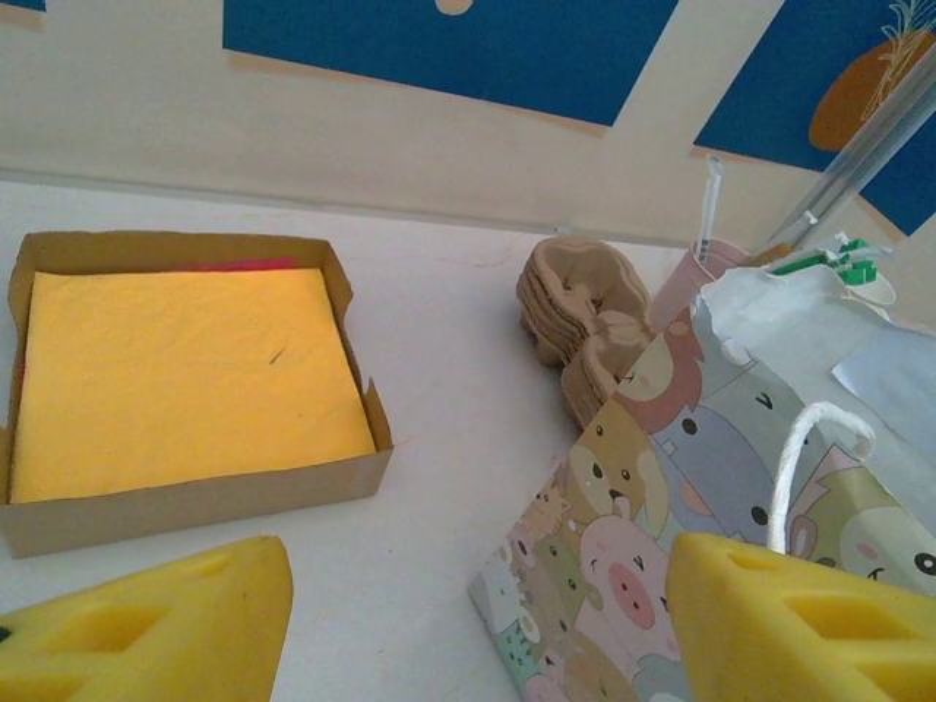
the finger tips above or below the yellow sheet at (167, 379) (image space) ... below
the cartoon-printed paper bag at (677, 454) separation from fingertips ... 5.3 in
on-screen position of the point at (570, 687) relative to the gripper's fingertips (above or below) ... below
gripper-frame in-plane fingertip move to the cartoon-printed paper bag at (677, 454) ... 2.9 in to the right / 2.0 in down
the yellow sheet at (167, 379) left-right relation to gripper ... left
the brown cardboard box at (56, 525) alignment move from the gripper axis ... 8.5 in to the left / 5.4 in down
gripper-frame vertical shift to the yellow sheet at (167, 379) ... 4.4 in down
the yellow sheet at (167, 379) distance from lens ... 15.1 in
